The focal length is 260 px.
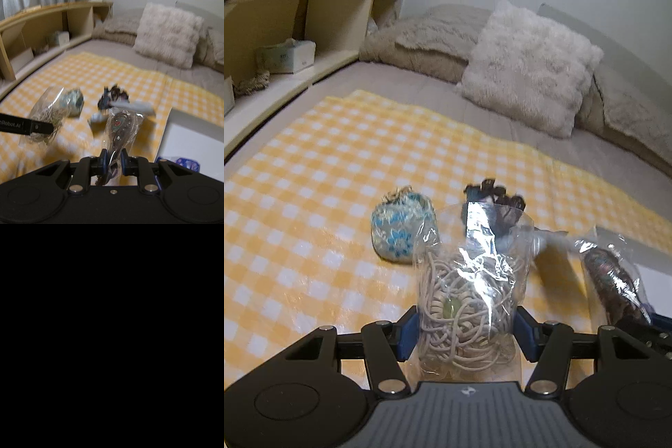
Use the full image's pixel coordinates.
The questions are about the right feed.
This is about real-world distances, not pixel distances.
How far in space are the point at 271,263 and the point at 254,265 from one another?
0.022m

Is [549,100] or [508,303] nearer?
[508,303]

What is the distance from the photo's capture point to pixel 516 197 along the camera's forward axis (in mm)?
349

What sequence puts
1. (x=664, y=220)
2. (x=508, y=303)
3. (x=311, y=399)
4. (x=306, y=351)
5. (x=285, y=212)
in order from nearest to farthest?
(x=311, y=399)
(x=306, y=351)
(x=508, y=303)
(x=285, y=212)
(x=664, y=220)

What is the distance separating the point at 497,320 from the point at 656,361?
78mm

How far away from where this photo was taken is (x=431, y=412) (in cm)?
4.8

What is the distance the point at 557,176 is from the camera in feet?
1.696

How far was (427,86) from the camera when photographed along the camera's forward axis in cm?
66.9

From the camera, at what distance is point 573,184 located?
1.677 feet

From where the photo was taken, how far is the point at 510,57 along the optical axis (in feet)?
1.906

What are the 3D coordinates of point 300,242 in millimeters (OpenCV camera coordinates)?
(-166, 16, 255)

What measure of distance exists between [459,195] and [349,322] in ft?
0.811

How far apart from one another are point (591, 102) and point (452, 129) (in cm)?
59.5

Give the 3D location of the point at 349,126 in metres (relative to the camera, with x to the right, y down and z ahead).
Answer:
(-0.182, -0.180, 0.424)

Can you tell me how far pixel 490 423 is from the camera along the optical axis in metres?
0.043

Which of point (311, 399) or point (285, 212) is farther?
point (285, 212)

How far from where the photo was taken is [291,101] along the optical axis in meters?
0.443

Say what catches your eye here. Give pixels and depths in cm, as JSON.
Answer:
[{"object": "yellow checked cloth", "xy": [313, 207], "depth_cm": 29.1}, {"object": "folded blanket", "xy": [640, 114], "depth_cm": 72.7}, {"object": "blue floral pouch", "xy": [401, 231], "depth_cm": 27.5}]
